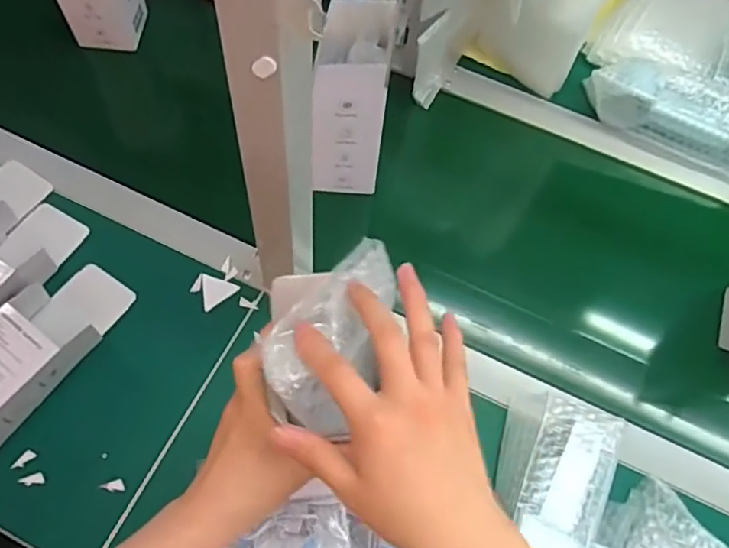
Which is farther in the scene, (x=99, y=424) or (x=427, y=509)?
(x=99, y=424)

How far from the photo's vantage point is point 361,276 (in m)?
0.36

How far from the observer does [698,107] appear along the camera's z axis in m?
0.68

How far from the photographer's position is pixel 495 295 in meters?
1.11

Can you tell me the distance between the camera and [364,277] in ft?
1.17

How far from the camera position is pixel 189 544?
346 millimetres

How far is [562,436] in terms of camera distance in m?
0.53

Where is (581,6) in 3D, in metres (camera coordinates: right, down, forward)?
(0.229, -0.283, 0.646)

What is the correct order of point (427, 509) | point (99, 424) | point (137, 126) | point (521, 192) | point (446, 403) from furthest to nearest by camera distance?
point (521, 192)
point (137, 126)
point (99, 424)
point (446, 403)
point (427, 509)

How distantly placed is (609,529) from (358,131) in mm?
420

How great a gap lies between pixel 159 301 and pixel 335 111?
25.7 centimetres

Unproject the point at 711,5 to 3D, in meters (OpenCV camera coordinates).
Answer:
(0.441, -0.341, 0.779)

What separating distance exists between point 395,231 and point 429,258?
0.274ft

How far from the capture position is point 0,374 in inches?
18.82

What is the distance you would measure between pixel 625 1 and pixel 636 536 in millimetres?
655

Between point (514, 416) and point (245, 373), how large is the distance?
0.979 feet

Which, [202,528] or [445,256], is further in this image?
[445,256]

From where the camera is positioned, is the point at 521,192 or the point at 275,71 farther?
the point at 521,192

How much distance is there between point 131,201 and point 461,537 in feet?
1.71

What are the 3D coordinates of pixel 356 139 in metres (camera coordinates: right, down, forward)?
(-0.008, -0.134, 0.598)

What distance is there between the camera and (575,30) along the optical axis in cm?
67.3

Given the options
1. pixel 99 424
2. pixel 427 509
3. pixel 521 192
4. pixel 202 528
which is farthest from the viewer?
pixel 521 192

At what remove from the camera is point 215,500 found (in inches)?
14.03
